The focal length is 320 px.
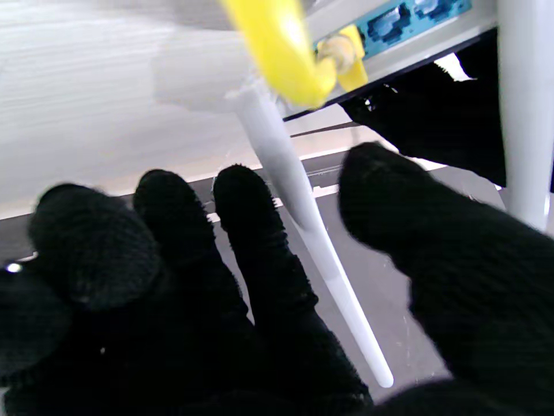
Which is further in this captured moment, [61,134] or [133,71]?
[61,134]

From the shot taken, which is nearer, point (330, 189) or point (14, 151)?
point (14, 151)

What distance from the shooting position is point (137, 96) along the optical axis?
22.1cm

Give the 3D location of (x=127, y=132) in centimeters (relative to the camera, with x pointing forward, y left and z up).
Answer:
(26.6, 13.1, 6.6)

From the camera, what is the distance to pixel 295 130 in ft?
1.469

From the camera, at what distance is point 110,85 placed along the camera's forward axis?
7.75 inches

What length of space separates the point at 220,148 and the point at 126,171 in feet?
0.375

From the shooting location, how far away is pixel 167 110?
0.839 feet

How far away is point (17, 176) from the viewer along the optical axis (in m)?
0.262

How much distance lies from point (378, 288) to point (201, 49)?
40.6 cm

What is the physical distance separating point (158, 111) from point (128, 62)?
0.069m

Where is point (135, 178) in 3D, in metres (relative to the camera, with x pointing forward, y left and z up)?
(0.382, 0.177, 0.037)

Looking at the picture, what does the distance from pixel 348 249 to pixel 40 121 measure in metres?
0.401

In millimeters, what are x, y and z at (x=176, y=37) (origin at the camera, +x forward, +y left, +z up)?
(181, 59, 100)

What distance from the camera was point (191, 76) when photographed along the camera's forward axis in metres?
0.224

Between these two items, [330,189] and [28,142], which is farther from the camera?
[330,189]

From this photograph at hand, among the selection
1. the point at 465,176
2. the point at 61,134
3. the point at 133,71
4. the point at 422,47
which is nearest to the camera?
the point at 422,47

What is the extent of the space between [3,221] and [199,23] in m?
0.328

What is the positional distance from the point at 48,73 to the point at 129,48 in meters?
0.046

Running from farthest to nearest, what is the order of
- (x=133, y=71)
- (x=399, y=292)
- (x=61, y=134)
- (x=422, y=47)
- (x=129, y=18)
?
(x=399, y=292) → (x=61, y=134) → (x=133, y=71) → (x=129, y=18) → (x=422, y=47)

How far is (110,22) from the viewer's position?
151 mm

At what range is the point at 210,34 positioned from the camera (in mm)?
189

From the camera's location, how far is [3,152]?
219 mm
